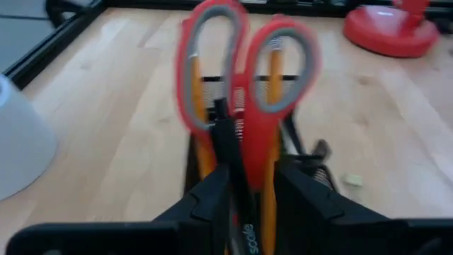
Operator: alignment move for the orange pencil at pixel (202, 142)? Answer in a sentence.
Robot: The lateral and vertical move bringing the gripper in line with the orange pencil at pixel (202, 142) is 22 mm left and 15 mm up.
